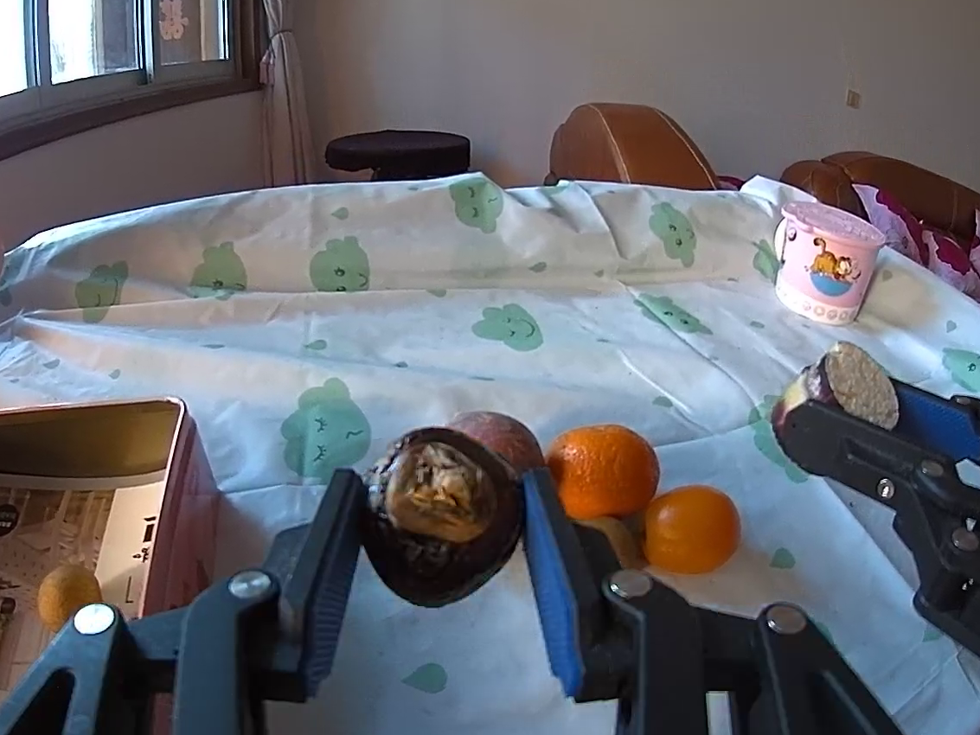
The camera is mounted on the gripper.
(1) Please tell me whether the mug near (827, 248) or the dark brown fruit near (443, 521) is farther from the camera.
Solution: the mug
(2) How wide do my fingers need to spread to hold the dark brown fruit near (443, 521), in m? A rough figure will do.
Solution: about 0.04 metres
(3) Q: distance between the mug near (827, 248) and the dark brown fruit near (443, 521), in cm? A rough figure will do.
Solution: about 41 centimetres
